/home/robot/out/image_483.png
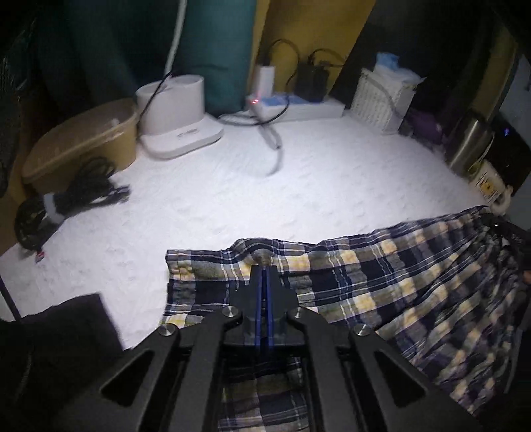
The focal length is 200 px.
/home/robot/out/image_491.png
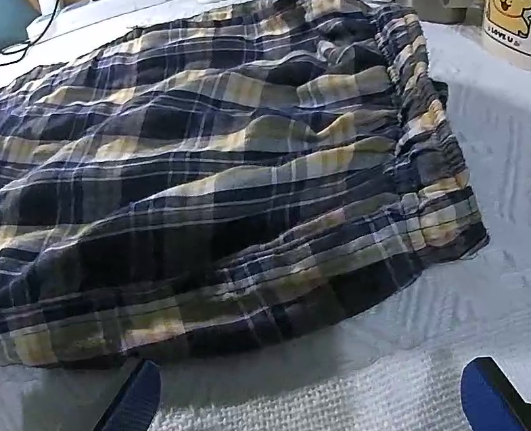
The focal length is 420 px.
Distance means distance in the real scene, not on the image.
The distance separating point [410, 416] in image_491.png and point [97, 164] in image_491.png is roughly 0.148 metres.
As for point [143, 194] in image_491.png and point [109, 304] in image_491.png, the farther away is point [143, 194] in image_491.png.
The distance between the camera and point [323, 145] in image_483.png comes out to 0.272 metres.
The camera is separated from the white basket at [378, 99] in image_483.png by 0.300 metres.
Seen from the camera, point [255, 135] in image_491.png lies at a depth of 0.161 metres.
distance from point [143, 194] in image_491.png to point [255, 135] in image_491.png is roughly 0.048 metres
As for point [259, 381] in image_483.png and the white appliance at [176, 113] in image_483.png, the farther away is the white appliance at [176, 113] in image_483.png.
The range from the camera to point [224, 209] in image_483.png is 0.180 metres.
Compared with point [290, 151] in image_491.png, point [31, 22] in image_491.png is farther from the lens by 0.310 metres.
